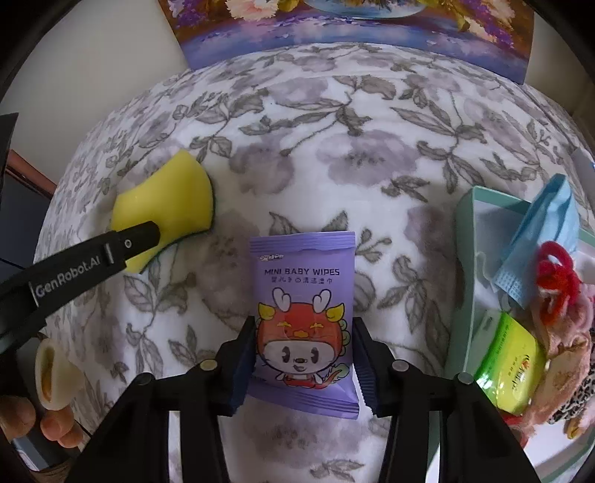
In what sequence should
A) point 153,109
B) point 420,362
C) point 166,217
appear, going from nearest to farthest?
point 420,362 → point 166,217 → point 153,109

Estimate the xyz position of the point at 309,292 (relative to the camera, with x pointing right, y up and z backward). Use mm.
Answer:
(4, -15, -108)

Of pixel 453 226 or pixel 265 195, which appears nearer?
pixel 453 226

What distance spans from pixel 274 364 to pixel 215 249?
90 mm

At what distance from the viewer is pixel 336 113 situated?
0.547 ft

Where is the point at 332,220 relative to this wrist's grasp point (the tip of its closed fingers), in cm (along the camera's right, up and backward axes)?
(1.9, 6.3, -1.3)

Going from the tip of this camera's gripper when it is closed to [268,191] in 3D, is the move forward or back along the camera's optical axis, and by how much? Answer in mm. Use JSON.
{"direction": "forward", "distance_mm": 28}

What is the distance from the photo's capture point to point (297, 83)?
0.173 meters

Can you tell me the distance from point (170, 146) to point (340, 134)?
0.173 metres

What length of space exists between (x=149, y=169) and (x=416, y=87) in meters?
0.294

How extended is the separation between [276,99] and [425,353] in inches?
9.52

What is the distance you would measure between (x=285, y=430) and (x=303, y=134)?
21.5 centimetres

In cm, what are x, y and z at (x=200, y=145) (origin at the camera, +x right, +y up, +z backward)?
(-10.0, 11.5, -19.0)

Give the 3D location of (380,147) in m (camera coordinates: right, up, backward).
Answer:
(0.059, 0.087, -0.150)

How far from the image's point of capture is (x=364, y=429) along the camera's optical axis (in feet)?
0.344

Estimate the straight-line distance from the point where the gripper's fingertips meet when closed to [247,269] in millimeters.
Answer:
50

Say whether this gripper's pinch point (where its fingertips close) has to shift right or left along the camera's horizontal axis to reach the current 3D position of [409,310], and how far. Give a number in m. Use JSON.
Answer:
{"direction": "right", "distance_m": 0.061}

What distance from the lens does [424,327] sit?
0.377ft

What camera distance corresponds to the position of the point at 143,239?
0.121 metres

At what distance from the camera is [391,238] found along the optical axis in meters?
0.132

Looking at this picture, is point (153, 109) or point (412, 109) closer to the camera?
point (412, 109)

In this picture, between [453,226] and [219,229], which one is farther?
[219,229]

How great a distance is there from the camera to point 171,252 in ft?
0.528

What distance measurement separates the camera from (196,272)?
0.151 metres

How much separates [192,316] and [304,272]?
90 millimetres

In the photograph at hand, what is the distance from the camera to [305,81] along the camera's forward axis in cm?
17.1

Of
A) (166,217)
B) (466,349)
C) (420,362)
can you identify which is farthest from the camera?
(166,217)
